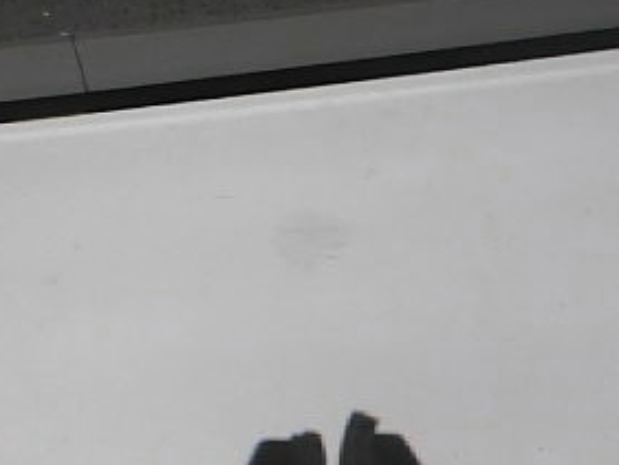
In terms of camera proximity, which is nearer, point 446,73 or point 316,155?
point 316,155

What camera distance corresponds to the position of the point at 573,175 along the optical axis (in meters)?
0.577

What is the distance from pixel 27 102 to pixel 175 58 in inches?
3.74

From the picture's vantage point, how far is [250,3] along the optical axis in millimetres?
607

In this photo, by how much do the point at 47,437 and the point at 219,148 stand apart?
0.205m

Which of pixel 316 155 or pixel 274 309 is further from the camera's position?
pixel 316 155

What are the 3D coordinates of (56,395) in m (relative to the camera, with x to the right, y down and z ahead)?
(-0.117, 0.075, 0.498)

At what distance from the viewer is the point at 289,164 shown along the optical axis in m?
0.604

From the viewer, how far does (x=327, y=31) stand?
2.082 ft

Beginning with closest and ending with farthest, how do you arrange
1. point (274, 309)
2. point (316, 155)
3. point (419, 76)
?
point (274, 309) → point (316, 155) → point (419, 76)

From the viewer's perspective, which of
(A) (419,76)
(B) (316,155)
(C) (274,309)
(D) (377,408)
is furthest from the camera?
(A) (419,76)

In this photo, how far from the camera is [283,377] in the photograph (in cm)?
49.5

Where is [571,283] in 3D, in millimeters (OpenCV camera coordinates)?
(127, 25, 522)

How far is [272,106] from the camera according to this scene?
643 millimetres

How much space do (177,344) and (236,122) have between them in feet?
0.558

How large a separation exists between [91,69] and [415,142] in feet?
0.641

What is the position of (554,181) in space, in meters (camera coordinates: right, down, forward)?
(0.130, -0.027, 0.576)

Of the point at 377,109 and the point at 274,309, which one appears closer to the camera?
the point at 274,309

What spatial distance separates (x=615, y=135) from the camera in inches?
23.53

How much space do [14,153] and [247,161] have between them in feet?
0.451

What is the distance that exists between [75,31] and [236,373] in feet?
0.759

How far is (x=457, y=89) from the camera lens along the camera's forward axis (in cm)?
64.0

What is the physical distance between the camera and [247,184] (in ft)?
1.950
